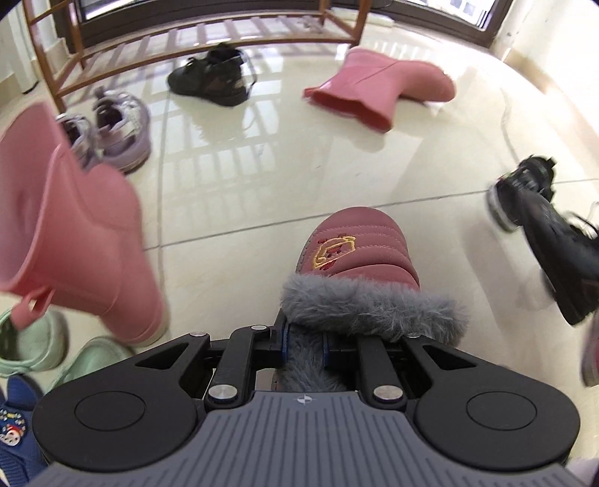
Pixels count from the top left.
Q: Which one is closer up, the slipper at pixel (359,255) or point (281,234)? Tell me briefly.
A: The nearer one is the slipper at pixel (359,255).
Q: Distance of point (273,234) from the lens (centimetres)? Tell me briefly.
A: Looks like 30.9 centimeters.
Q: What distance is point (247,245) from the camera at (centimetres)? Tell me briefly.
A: About 29.9 centimeters from the camera.
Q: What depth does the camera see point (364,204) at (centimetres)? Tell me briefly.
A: 34.4 centimeters or so.
